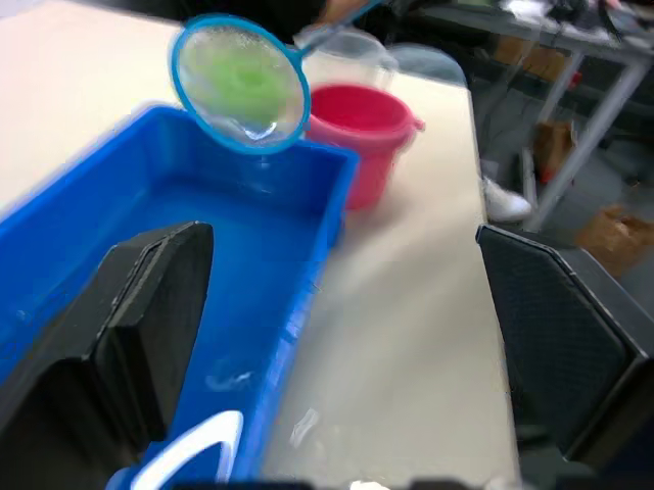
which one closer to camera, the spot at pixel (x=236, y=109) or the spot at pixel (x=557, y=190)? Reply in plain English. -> Closer: the spot at pixel (x=236, y=109)
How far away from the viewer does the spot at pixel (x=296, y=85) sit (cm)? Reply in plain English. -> Around 20.7 cm.
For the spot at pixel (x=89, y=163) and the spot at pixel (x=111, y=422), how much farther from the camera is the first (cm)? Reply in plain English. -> Looks like 20.7 cm.
